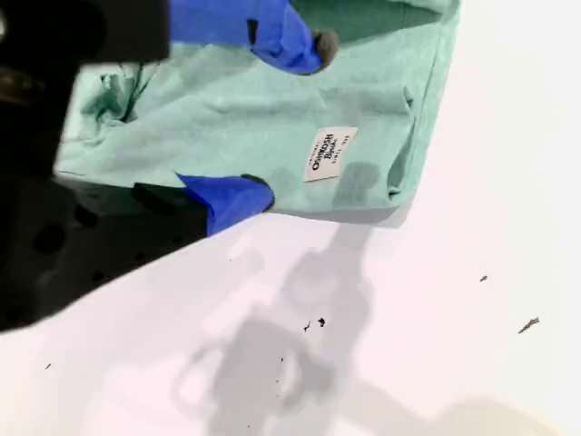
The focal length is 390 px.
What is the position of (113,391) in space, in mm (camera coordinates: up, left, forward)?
(-105, 103, 210)

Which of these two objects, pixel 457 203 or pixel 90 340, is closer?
pixel 457 203

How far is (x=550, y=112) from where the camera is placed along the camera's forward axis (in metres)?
0.137

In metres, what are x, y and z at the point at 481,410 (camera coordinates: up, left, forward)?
(-0.070, -0.055, 0.128)

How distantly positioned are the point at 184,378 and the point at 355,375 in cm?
8.9

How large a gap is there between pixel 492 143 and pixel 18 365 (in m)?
0.304

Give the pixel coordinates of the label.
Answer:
(329,154)

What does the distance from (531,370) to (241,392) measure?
0.374ft

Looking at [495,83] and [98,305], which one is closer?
[495,83]

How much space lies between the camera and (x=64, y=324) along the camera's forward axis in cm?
24.0

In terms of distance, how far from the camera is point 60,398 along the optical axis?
0.229 m

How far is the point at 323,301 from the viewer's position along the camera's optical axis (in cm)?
16.0

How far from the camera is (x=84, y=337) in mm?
229

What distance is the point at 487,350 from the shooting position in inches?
5.15

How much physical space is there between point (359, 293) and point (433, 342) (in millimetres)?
32

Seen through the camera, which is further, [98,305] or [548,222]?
[98,305]

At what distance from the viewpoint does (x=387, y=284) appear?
0.149 meters

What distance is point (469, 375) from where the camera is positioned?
0.132m
